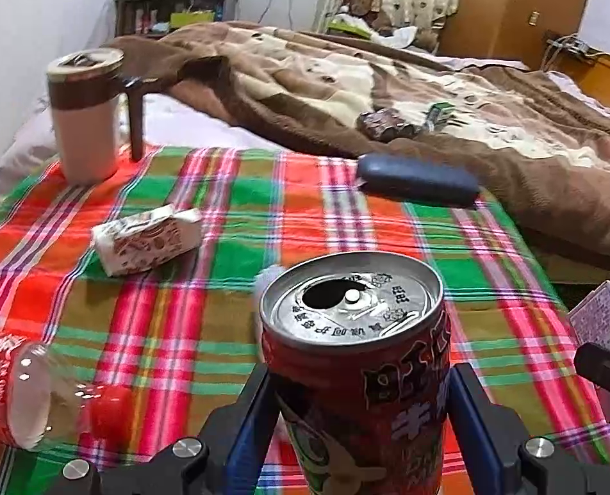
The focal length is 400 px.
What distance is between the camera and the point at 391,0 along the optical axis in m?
2.25

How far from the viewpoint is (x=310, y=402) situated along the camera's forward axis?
0.10 metres

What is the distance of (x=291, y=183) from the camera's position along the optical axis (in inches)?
16.67

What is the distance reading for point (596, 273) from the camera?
29.45 inches

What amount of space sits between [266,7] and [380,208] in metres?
2.52

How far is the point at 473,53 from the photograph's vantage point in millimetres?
1982

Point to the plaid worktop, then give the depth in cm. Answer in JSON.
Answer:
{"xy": [217, 281], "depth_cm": 28.6}

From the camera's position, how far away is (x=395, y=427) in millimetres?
94

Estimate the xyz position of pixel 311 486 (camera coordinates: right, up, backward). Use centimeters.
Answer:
(-0.1, -8.0, -11.6)

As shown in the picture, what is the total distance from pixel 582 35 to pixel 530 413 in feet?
7.92

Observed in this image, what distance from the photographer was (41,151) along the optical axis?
0.54 metres

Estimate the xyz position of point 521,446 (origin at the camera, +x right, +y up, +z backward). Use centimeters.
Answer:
(4.6, -4.4, -6.9)

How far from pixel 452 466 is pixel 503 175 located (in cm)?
61.3

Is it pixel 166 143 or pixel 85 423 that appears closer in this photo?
pixel 85 423

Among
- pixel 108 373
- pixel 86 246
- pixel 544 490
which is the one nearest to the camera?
pixel 544 490

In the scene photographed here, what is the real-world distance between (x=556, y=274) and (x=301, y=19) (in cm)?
237.0

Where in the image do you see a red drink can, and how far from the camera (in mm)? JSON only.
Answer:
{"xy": [361, 390], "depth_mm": 91}

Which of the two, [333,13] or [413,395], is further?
[333,13]

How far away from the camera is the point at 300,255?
321 millimetres
